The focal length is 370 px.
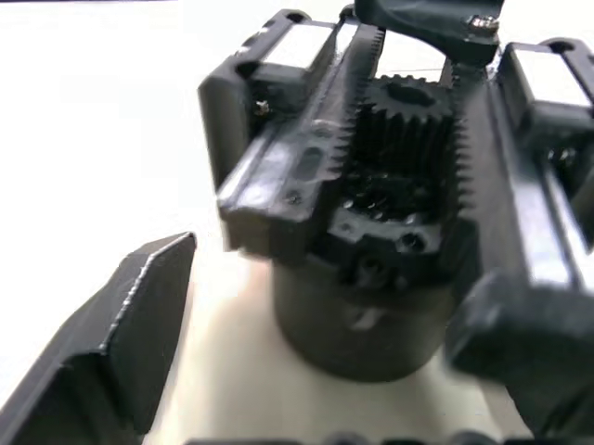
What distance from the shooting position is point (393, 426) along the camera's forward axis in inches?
3.20

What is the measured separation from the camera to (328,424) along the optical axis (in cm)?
8.1

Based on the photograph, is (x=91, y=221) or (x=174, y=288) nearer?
(x=174, y=288)

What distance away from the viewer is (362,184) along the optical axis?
7.0 centimetres

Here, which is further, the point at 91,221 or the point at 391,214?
the point at 91,221

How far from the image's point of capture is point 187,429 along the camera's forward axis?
0.08 meters

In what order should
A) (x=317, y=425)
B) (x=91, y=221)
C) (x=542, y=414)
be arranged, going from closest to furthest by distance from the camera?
(x=542, y=414)
(x=317, y=425)
(x=91, y=221)

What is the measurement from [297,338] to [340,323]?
18 millimetres

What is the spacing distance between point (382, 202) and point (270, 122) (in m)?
0.03

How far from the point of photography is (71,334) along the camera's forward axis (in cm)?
6.1

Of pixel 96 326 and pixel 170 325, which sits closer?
pixel 96 326

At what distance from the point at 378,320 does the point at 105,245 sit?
0.09 meters

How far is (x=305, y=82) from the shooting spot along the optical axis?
61mm

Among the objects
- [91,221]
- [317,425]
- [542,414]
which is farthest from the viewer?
[91,221]

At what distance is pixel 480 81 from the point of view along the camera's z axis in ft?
0.23

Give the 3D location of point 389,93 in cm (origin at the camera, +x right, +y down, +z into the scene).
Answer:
(1.8, -2.5, 7.1)

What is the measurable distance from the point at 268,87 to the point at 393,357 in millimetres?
65

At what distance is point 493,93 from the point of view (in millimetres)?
67

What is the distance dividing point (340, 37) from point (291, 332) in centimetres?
7.0

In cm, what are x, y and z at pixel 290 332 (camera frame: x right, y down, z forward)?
(-0.2, 2.8, 9.3)

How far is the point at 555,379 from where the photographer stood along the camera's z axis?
0.156 ft

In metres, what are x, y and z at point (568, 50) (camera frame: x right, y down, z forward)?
(0.051, -0.032, 0.068)

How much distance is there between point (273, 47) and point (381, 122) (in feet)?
0.08
